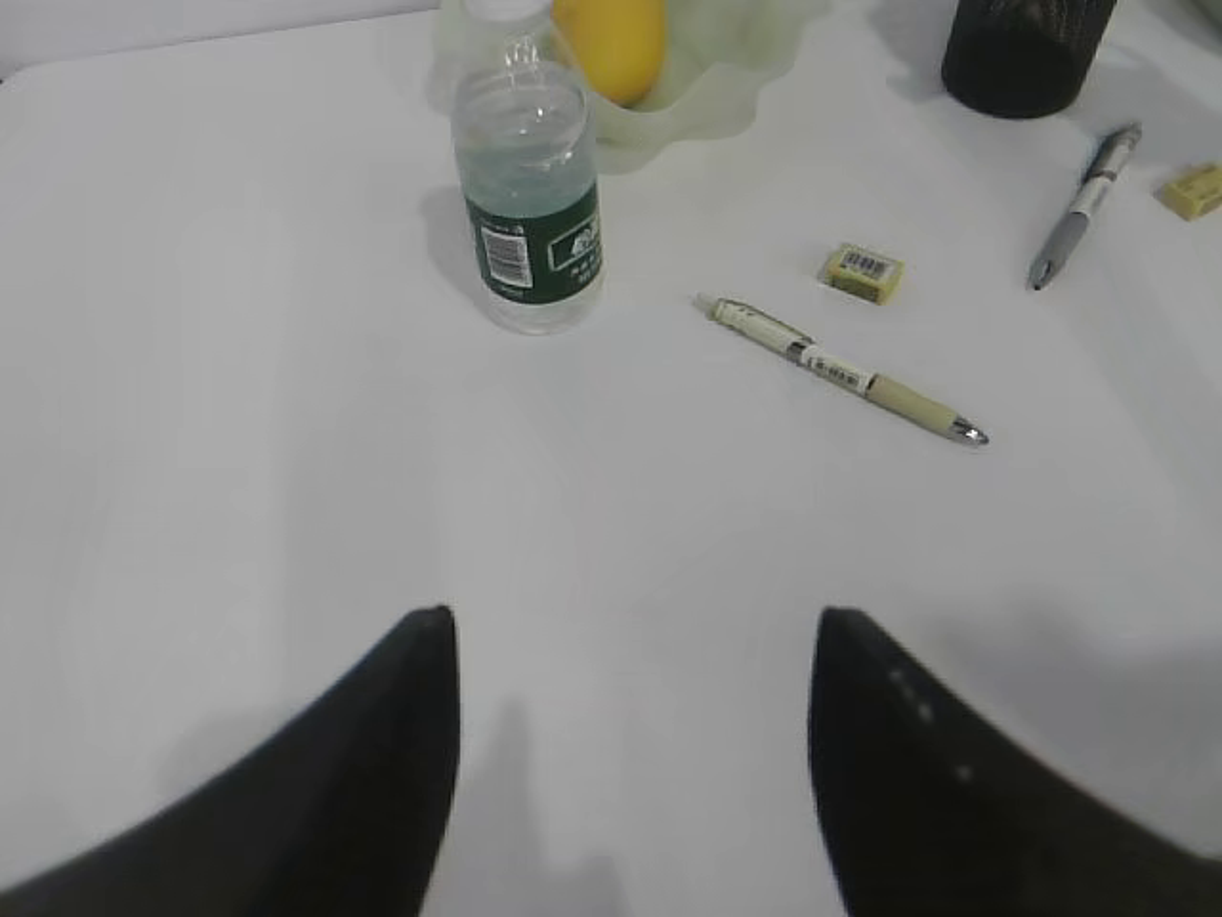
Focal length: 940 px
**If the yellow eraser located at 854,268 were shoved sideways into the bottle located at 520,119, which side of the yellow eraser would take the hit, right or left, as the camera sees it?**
left

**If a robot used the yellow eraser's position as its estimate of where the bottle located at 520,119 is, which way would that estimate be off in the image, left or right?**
right

